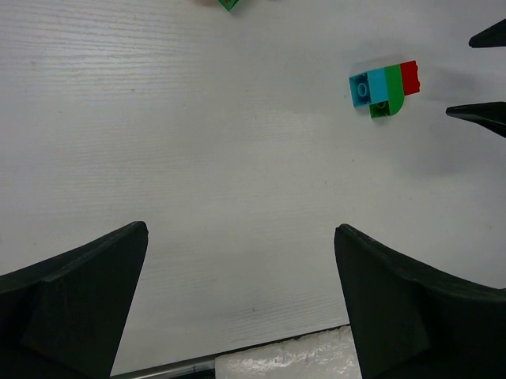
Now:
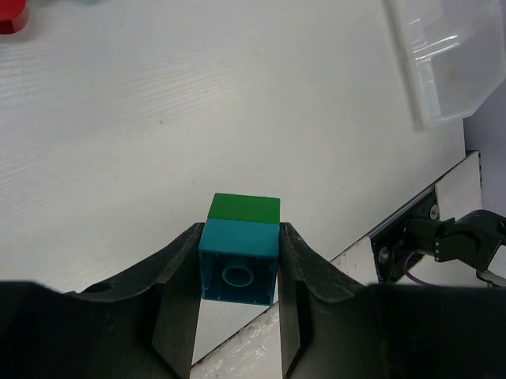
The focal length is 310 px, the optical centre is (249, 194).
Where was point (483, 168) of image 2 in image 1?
out of view
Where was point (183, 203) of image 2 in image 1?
[337, 176]
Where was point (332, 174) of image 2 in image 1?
[482, 207]
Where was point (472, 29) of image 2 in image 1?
out of view
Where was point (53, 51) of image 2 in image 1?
[287, 13]
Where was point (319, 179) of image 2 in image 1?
[467, 207]
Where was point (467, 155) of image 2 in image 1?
out of view
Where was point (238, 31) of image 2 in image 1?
[435, 38]
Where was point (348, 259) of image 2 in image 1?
hidden
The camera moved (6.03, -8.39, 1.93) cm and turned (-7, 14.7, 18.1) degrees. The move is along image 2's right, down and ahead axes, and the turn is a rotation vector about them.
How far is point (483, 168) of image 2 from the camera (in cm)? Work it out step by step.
Same point in image 1: out of view, so can't triangulate
Estimated depth ≈ 68.0 cm
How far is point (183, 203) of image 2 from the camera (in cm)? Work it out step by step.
Same point in image 1: (337, 176)
Lens distortion: small
Without the rotation = (337, 176) rotated by (7, -14.7, -18.1) degrees = (242, 125)
Parallax in y = 125 - 203 = -78 px
Pixels from centre = 125 - 194 = -69 px
Depth = (focal length * move down - pixels from centre * move ahead) / parallax = (310 * (-8.39) - (-69) * 1.93) / (-78) = (-2600.9 - (-133.17)) / (-78) = -2467.73 / (-78) = 31.6 cm
